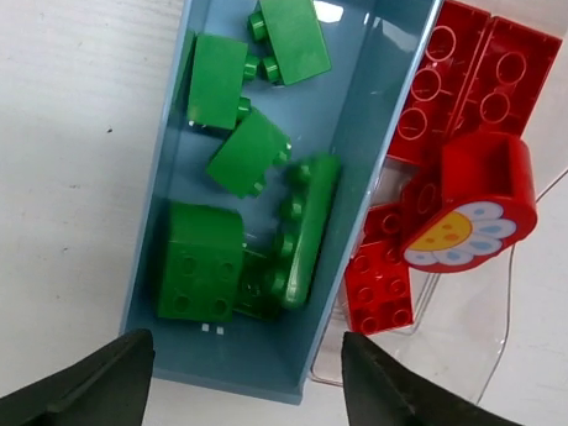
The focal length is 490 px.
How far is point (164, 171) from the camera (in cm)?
18.7
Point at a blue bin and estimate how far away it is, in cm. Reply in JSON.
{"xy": [341, 112], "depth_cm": 21.6}
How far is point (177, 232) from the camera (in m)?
0.199
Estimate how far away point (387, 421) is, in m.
0.095
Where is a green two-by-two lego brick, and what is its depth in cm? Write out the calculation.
Pixel: (224, 66)
Opposite edges: (216, 126), (229, 38)
Size in pixels = sqrt((229 - 216)^2 + (126 - 38)^2) = 89 px
Physical size: about 3.2 cm
Depth = focal length * physical size / size in pixels = 490 * 3.2 / 89 = 17.6 cm
